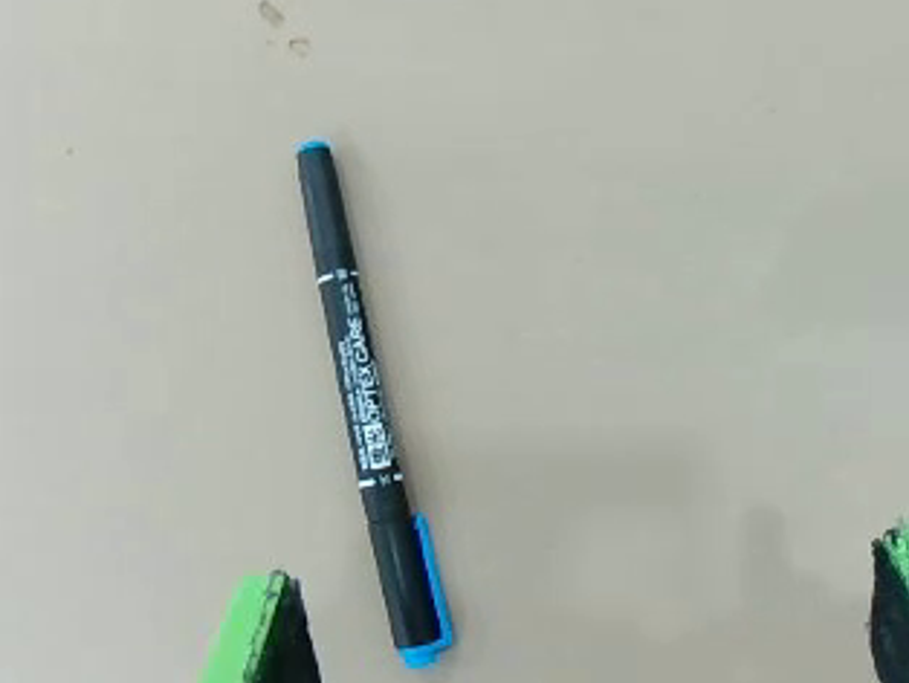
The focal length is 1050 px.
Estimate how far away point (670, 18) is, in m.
0.255
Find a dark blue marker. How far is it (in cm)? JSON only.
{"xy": [366, 400], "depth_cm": 24.8}
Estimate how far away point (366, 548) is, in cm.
25.4
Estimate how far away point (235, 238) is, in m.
0.268
